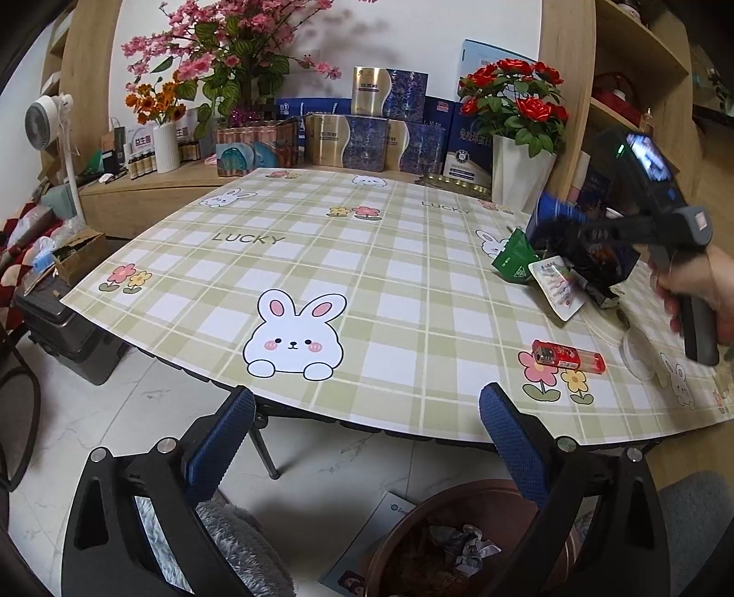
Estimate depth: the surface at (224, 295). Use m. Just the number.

0.22

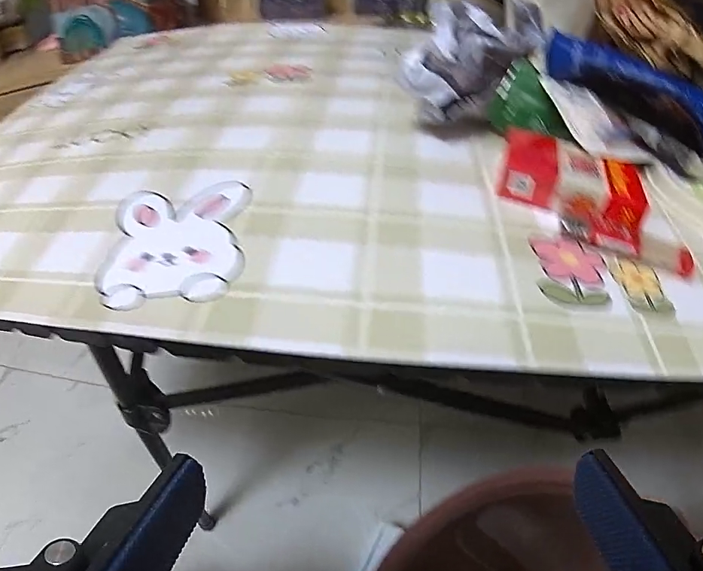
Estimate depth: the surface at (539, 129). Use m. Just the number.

0.29

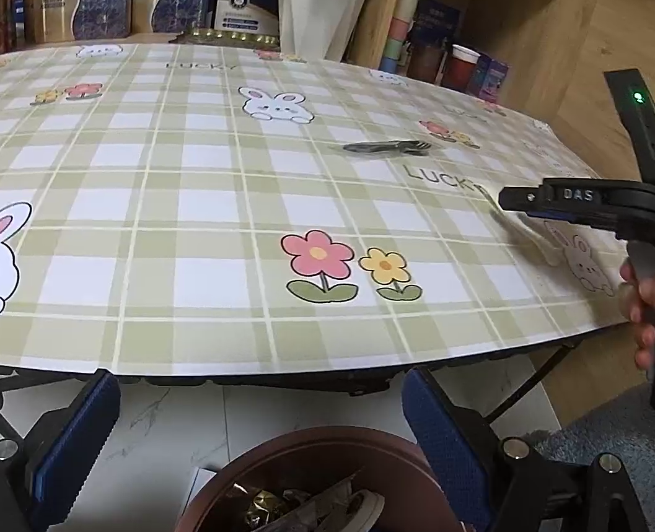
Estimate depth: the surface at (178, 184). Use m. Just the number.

0.22

